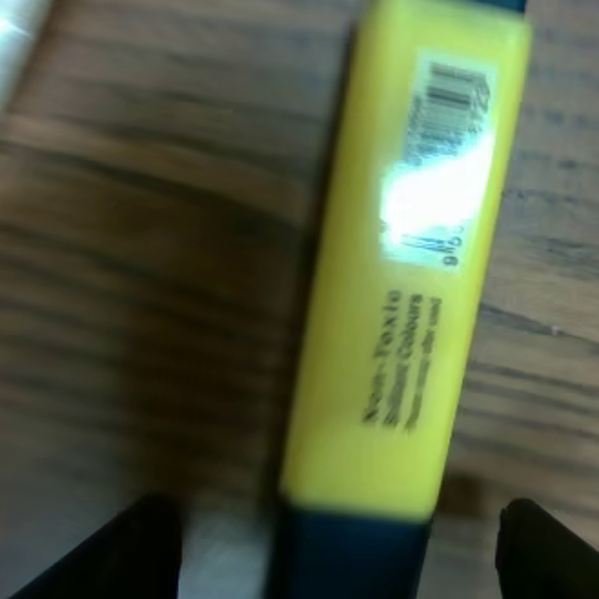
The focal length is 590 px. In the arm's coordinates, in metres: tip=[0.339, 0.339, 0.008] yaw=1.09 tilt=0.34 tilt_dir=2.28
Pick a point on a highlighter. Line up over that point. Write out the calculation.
Highlighter: at (445, 37)
Going straight down, the gripper lands at: (343, 527)
Gap right in the image ≈ 0.013 m
Gap up in the image ≈ 0.073 m
Image right, in the arm's axes = (cos(yaw), sin(yaw)) = (cos(1.09), sin(1.09)) = (0.462, 0.887)
Image up, in the arm's axes = (-sin(yaw), cos(yaw)) = (-0.887, 0.462)
Move = gap right × image right + gap up × image up = 0.013 × (0.462, 0.887) + 0.073 × (-0.887, 0.462) = (-0.059, 0.045) m
New position = tip + move = (0.339, 0.339) + (-0.059, 0.045) = (0.280, 0.384) m
Distance to move = √((-0.059)² + 0.045²) = 0.074 m
Already lined up (within 0.02 m)? 0.074 ≥ 0.02, so no
